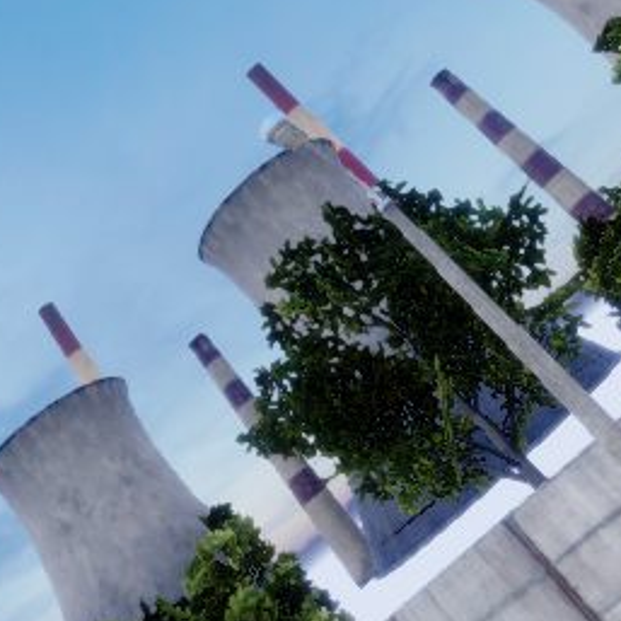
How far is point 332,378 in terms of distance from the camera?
1629 centimetres

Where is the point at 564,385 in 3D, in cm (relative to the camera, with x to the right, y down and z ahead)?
(376, 89, 1273)

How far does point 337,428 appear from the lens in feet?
52.3

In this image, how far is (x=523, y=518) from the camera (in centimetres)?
1455

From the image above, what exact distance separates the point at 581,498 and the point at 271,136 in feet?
25.5

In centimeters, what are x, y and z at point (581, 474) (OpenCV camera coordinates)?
(432, 238, 1413)

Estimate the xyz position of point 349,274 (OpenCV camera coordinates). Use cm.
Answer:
(88, -114, 1955)

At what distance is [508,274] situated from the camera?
16183 mm

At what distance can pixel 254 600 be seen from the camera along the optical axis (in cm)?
2233

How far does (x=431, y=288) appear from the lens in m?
19.6

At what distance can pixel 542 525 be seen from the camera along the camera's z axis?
47.4 feet

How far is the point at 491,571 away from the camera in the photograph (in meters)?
14.9

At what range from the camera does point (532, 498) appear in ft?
47.5
